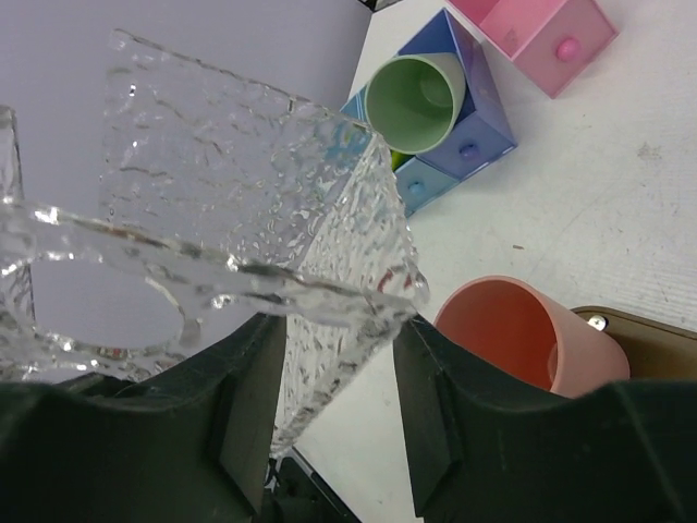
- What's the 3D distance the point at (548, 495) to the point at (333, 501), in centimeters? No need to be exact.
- 56 cm or so.
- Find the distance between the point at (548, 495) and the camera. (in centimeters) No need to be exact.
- About 4 cm from the camera.
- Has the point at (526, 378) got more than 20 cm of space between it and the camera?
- Yes
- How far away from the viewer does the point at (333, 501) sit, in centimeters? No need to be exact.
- Somewhere near 53 cm.
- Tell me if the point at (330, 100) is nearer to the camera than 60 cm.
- No
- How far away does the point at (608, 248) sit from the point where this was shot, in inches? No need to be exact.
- Looks like 14 in.
